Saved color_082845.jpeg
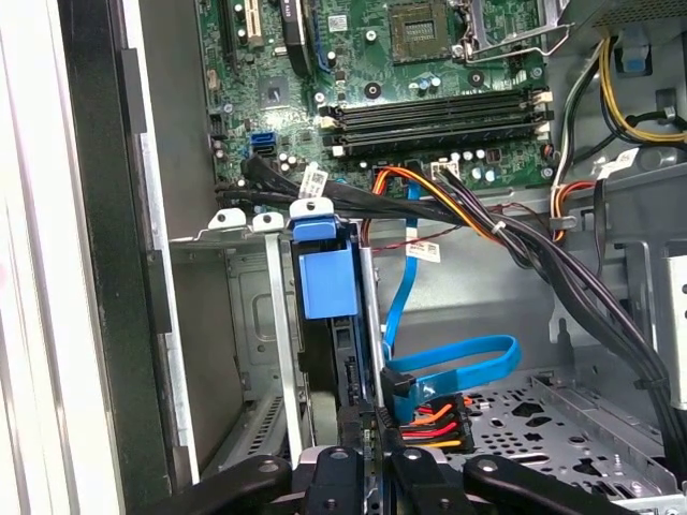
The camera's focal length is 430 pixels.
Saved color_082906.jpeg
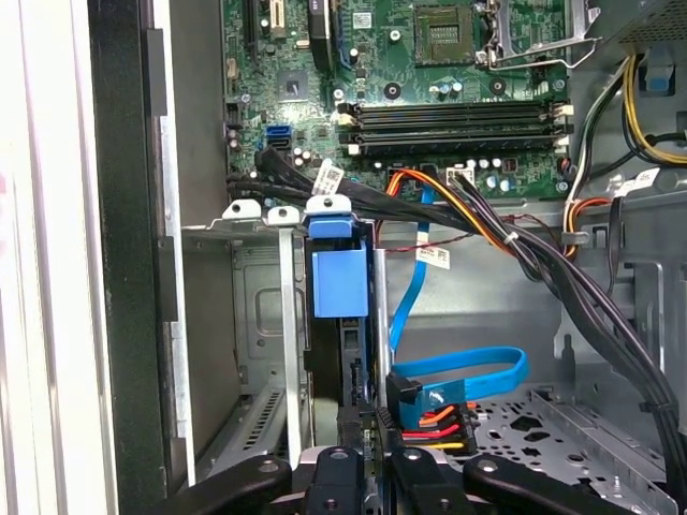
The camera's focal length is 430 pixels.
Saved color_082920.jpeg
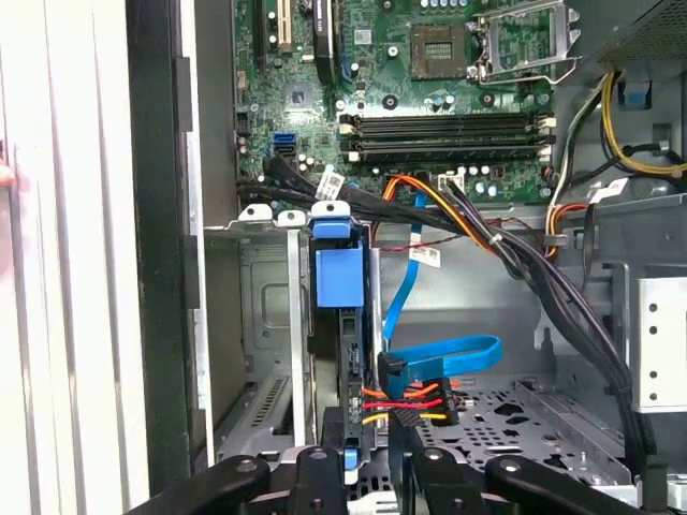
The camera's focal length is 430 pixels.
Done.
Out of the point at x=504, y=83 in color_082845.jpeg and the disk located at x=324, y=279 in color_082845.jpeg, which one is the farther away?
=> The point at x=504, y=83 in color_082845.jpeg
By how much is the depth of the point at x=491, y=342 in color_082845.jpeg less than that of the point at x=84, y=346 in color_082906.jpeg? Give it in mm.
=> 135 mm
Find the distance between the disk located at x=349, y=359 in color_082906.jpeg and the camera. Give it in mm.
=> About 175 mm
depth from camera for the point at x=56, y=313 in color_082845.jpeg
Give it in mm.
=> About 338 mm
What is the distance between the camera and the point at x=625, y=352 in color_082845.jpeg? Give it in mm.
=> About 201 mm
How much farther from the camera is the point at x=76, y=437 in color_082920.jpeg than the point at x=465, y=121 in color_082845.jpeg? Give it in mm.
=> 60 mm
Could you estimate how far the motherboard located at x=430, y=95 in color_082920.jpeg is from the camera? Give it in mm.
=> About 330 mm
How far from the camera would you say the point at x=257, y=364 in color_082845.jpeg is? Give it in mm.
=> About 328 mm
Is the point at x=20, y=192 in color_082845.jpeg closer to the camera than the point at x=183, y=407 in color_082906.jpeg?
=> No
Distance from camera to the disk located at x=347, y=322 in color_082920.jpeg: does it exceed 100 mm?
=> Yes
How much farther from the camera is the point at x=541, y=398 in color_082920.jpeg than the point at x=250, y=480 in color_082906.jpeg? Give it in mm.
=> 222 mm
